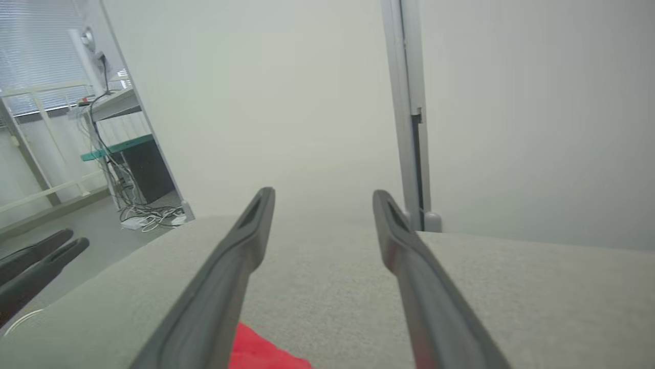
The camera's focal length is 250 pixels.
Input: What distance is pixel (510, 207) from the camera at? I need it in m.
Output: Pixel (510, 207) lies at roughly 0.534 metres from the camera.
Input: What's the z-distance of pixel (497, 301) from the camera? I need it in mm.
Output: Pixel (497, 301) is at a depth of 232 millimetres.
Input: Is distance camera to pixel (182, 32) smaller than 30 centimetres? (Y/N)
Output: N.
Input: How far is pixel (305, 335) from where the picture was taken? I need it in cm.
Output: Seen from the camera, pixel (305, 335) lies at a depth of 23.7 centimetres.
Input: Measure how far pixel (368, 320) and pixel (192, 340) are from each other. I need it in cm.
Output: Taking depth into account, pixel (368, 320) and pixel (192, 340) are 22.3 centimetres apart.
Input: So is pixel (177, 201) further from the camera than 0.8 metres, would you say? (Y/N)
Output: Y.
